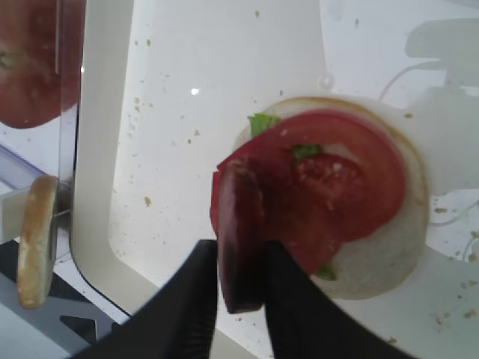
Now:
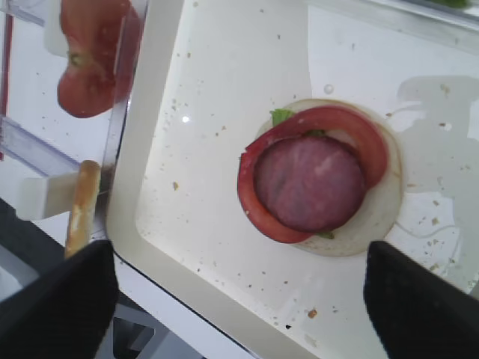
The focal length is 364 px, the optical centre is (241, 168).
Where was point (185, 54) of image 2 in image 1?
[145, 42]
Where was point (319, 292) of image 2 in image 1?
hidden
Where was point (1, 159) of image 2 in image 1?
out of view
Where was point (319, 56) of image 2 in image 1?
[311, 39]
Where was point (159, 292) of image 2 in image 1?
hidden
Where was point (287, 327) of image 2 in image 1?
out of view
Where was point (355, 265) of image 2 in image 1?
[365, 305]
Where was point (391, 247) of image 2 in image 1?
on the gripper
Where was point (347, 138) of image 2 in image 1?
[349, 156]
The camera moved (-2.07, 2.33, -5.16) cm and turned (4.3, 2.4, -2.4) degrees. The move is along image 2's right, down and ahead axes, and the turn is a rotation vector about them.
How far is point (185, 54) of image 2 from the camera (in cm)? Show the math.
Same point in image 1: (145, 42)
Lens distortion: small
With the camera's turn undone = (145, 42) rotated by (-4.3, -2.4, 2.4) degrees = (136, 66)
Disparity in x = 136 − 185 = -49 px
Pixels from centre = 136 − 241 = -105 px
Depth = (focal length × move right − pixels from centre × move ahead) ÷ disparity = (364 × (-2.07) − (-105) × (-5.16)) ÷ (-49) = (-753.48 − 541.8) ÷ (-49) = -1295.28 ÷ (-49) = 26.4 cm
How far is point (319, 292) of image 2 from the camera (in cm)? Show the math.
Same point in image 1: hidden, so can't triangulate
Estimated depth ≈ 24.7 cm
